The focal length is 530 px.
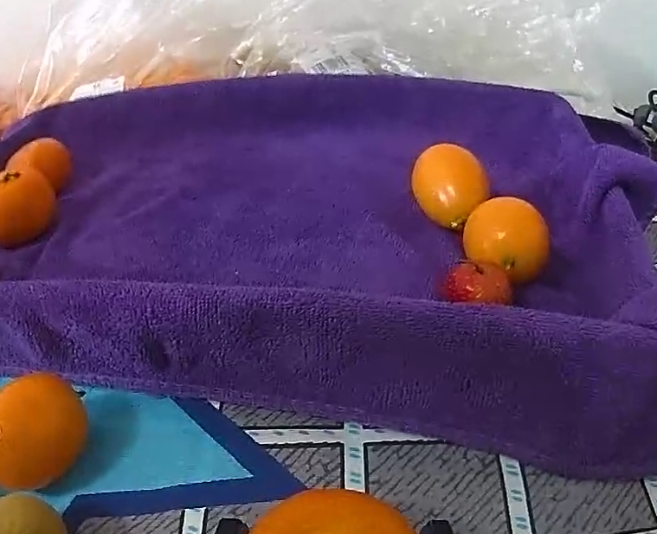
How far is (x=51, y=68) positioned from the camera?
37.3 centimetres

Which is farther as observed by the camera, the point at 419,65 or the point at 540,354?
the point at 419,65

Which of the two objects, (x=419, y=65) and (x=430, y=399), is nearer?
(x=430, y=399)

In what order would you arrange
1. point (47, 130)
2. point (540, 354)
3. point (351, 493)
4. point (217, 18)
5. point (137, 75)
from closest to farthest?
point (351, 493)
point (540, 354)
point (47, 130)
point (137, 75)
point (217, 18)

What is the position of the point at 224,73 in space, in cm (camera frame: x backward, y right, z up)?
(-37.3, -7.5, 14.6)

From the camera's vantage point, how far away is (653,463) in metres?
0.120

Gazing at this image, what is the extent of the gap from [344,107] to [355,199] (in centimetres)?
8.7

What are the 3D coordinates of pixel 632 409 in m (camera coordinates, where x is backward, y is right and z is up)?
(-0.118, 0.078, -0.033)

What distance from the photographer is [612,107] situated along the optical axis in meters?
0.355

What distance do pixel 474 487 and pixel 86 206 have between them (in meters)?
0.227

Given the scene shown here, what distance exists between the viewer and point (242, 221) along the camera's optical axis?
0.751 feet

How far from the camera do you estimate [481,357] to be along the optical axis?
0.126 metres

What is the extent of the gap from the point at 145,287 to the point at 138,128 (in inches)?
8.24

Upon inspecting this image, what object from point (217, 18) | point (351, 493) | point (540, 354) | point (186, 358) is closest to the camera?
point (351, 493)

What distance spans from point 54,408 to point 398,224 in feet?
0.473

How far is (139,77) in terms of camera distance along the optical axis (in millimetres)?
347

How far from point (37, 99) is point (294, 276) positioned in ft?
1.049

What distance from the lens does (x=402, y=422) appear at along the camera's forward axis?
0.138 meters

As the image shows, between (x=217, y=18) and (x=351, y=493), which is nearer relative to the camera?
(x=351, y=493)

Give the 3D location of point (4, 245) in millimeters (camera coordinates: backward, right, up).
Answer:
(-230, -158, 19)

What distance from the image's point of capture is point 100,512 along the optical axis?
0.408 feet

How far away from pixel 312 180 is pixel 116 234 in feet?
0.310

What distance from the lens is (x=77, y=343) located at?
5.91 inches
